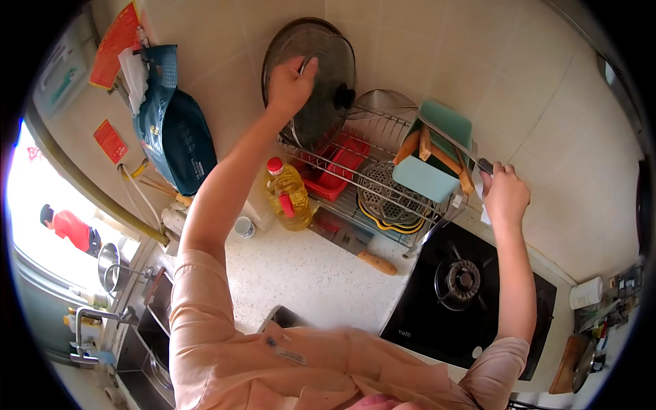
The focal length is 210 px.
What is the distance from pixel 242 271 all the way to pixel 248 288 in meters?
0.061

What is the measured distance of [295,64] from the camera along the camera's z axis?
0.806ft

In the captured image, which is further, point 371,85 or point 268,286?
point 268,286

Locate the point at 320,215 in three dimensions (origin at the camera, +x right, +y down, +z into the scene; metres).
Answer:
(-0.040, 0.021, 0.703)

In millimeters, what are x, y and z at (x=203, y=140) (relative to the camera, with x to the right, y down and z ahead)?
(-213, -114, 284)

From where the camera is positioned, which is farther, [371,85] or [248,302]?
[248,302]

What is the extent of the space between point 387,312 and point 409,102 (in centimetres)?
56.5

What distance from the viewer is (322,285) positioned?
0.590 m

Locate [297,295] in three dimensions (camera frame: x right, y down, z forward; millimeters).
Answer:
(-104, 253, 576)

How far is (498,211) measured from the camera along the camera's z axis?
0.236 meters

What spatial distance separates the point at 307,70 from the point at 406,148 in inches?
7.19

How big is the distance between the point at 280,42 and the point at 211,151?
23.6 centimetres

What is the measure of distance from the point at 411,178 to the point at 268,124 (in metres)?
0.288

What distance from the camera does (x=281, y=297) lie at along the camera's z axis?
572 millimetres

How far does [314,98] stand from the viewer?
0.436 metres

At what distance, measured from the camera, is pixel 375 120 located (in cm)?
52.2

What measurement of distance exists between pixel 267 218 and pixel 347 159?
311 mm

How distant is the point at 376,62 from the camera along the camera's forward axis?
17.70 inches

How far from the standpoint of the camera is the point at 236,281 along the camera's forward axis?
601 mm

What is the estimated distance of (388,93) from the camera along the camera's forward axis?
16.14 inches
